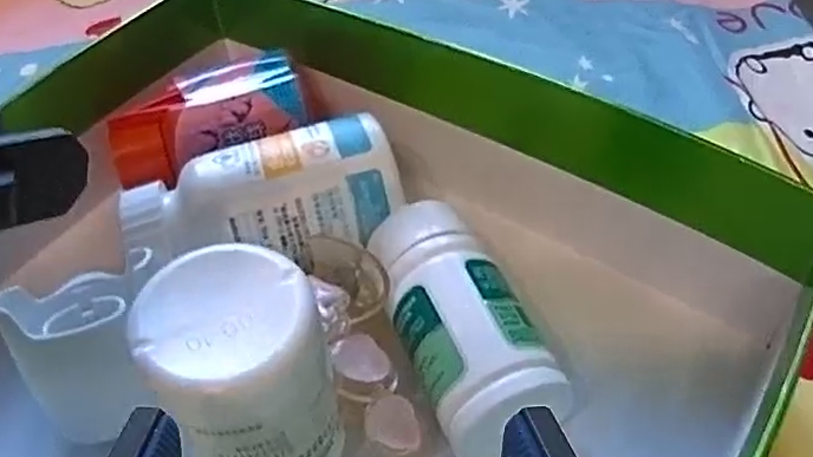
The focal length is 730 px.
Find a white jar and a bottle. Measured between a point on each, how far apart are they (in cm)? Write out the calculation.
White jar: at (481, 361), depth ≈ 19.7 cm
Bottle: at (318, 180), depth ≈ 23.9 cm
Offset in the image plane ≈ 7.0 cm
Depth offset = 23.9 - 19.7 = 4.2 cm
Straight-line distance = √(offset in the image plane² + depth offset²) = √(7.0² + 4.2²) = 8.2 cm
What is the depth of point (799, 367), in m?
0.143
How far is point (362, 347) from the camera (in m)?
0.212
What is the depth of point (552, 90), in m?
0.228
